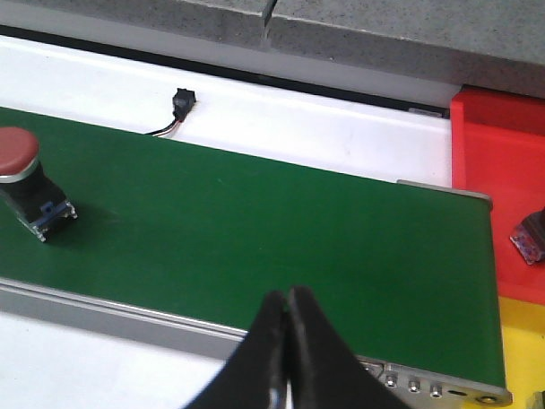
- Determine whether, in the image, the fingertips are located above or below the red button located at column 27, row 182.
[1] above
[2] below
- 2
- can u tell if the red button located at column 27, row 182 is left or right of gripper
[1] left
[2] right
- 1
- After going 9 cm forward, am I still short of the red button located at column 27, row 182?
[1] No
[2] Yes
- 2
